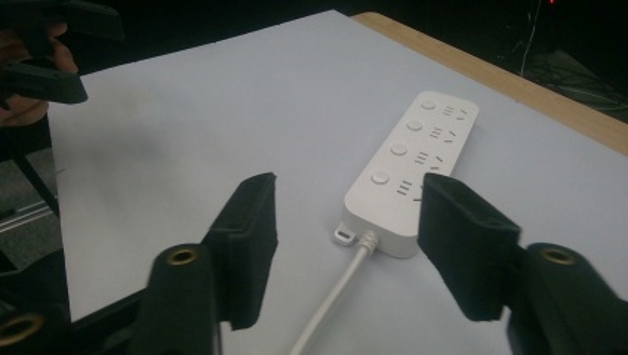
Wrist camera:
The estimated depth of the point at 83,179 from the camera is 32.2cm.
In camera coordinates, the power strip located at 411,170 has a depth of 27.5cm.
The estimated depth of the point at 187,194 from the camera is 30.6cm.
Subtracting the depth of the point at 137,198 from that of the point at 356,108 gives 9.2cm.
Seen from the camera, the point at 442,250 lies at a depth of 8.8cm.
